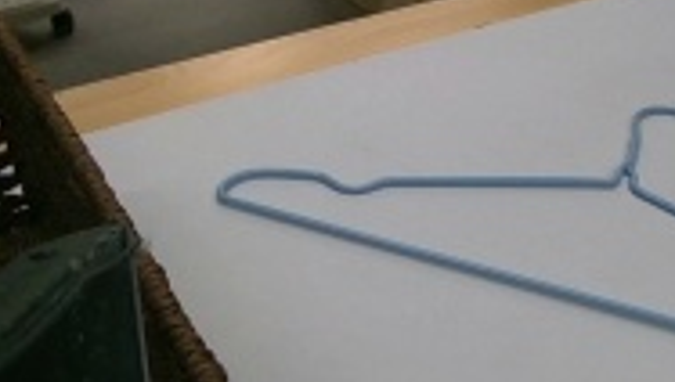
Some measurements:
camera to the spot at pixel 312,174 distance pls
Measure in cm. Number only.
43.0
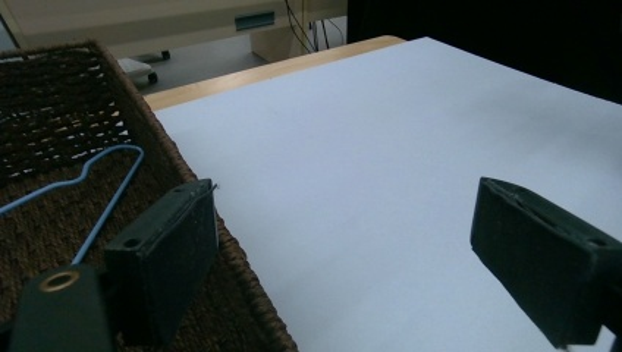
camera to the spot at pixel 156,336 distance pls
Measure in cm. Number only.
6.6
